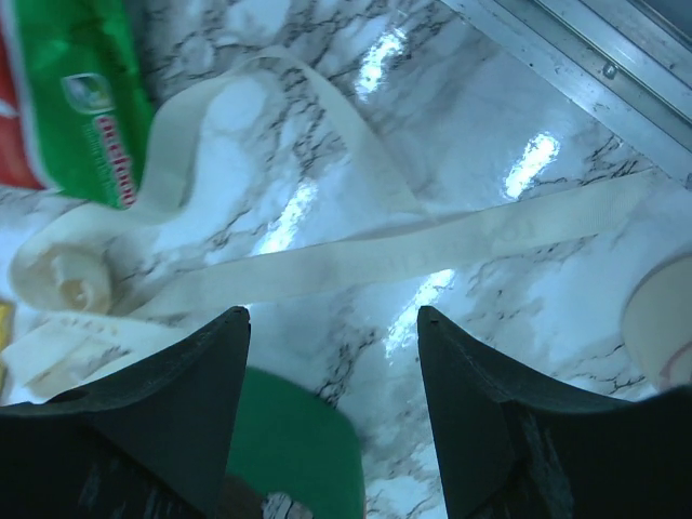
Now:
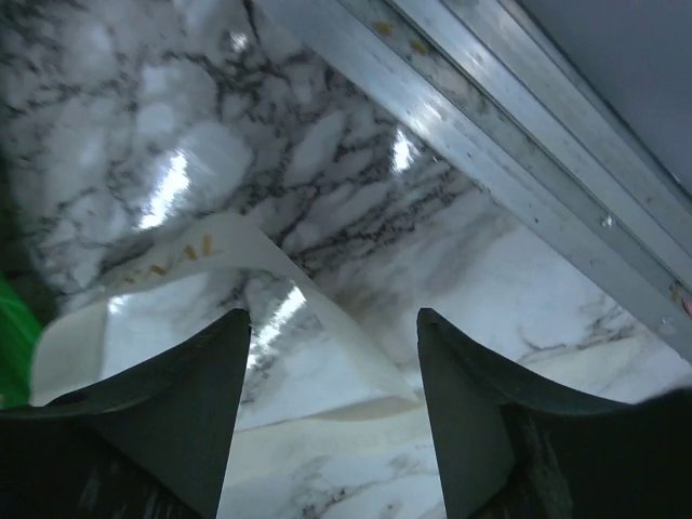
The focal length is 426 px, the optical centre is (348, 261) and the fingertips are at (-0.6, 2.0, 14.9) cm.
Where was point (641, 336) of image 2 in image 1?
[648, 172]
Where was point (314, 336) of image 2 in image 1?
[340, 158]
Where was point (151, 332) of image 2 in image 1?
[226, 150]
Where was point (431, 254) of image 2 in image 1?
[428, 79]
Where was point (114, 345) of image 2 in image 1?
[201, 164]
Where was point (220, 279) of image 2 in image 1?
[272, 102]
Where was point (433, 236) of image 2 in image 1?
[427, 62]
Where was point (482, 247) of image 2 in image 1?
[470, 71]
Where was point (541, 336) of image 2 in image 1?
[539, 168]
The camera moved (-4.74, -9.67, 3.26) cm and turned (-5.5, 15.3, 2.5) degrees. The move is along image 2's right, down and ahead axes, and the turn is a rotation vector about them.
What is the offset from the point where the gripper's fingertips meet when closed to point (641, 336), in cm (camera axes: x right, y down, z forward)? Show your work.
Match in image 1: (648, 172)
Lens distortion: small
Corrected for the turn = (648, 172) rotated by (5.5, -15.3, -2.5) degrees = (502, 134)
Disparity in y = 134 - 336 = -202 px
Pixels from centre = 134 - 261 = -127 px
Depth = (focal length * move down - pixels from centre * move ahead) / disparity = (426 * (-9.67) - (-127) * 3.26) / (-202) = (-4119.42 - (-414.02)) / (-202) = -3705.4 / (-202) = 18.3 cm
Right of the camera ≈ 12.7 cm
Down from the camera ≈ 3.3 cm
Offset = (right, down, depth) - fingertips = (12.7, 3.3, 18.3) - (-0.6, 2.0, 14.9) = (13.3, 1.3, 3.4) cm
Would the fingertips close on that exact spot? no
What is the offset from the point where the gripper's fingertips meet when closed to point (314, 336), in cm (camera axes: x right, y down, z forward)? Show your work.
Match in image 1: (340, 158)
Lens distortion: small
Corrected for the turn = (340, 158) rotated by (5.5, -15.3, -2.5) degrees = (215, 111)
Disparity in y = 111 - 336 = -225 px
Pixels from centre = 111 - 261 = -150 px
Depth = (focal length * move down - pixels from centre * move ahead) / disparity = (426 * (-9.67) - (-150) * 3.26) / (-225) = (-4119.42 - (-489)) / (-225) = -3630.42 / (-225) = 16.1 cm
Right of the camera = (x - centre x) * depth / focal length = (314 - 348) * 16.1 / 426 = -1.3 cm
Down from the camera = (y - centre y) * depth / focal length = (336 - 261) * 16.1 / 426 = 2.8 cm
Offset = (right, down, depth) - fingertips = (-1.3, 2.8, 16.1) - (-0.6, 2.0, 14.9) = (-0.7, 0.8, 1.2) cm
Would the fingertips close on that exact spot? maybe
